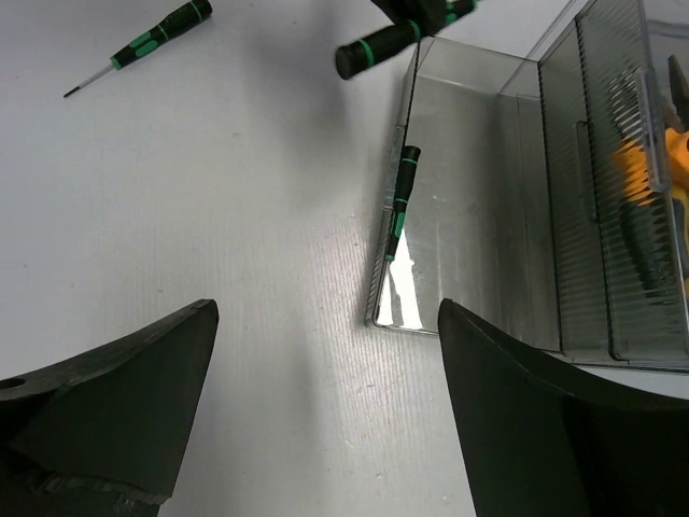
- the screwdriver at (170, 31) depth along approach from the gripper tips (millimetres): 303
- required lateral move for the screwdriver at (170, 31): left
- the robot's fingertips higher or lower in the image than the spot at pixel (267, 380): higher
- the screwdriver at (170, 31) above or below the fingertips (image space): above
